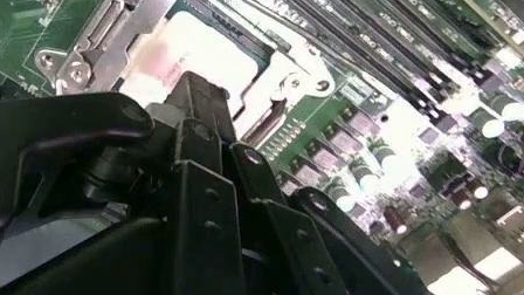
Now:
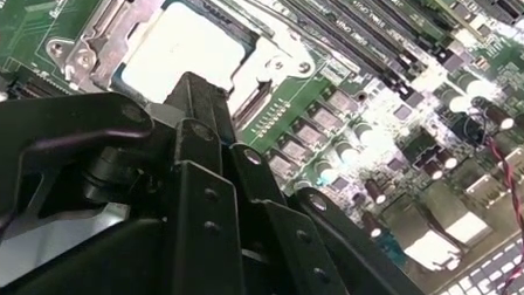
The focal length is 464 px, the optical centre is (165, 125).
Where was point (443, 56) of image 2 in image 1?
[481, 76]
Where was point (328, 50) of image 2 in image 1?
[349, 67]
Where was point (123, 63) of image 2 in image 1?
[121, 78]
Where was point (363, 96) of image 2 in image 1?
[386, 118]
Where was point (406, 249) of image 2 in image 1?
[429, 285]
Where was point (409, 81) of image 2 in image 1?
[439, 102]
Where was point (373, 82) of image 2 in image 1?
[398, 103]
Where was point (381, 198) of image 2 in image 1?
[402, 228]
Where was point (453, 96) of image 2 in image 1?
[486, 119]
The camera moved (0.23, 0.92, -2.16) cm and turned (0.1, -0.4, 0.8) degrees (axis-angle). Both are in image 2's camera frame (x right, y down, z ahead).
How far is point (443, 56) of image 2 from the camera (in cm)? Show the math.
Match in image 1: (481, 76)
Lens distortion: small
Corrected for the turn = (481, 76) rotated by (-0.1, 0.4, -0.8) degrees = (485, 72)
Disparity in x = 485 − 443 = 42 px
Pixels from centre = 485 − 165 = 320 px
Depth = (focal length × move right − pixels from centre × move ahead) / disparity = (464 × 0.23 − 320 × (-2.16)) / 42 = (106.72 − (-691.2)) / 42 = 797.92 / 42 = 19.0 cm
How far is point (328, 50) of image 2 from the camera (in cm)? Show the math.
Match in image 1: (349, 67)
Lens distortion: small
Corrected for the turn = (349, 67) rotated by (-0.1, 0.4, -0.8) degrees = (352, 65)
Disparity in x = 352 − 328 = 24 px
Pixels from centre = 352 − 165 = 187 px
Depth = (focal length × move right − pixels from centre × move ahead) / disparity = (464 × 0.23 − 187 × (-2.16)) / 24 = (106.72 − (-403.92)) / 24 = 510.64 / 24 = 21.3 cm
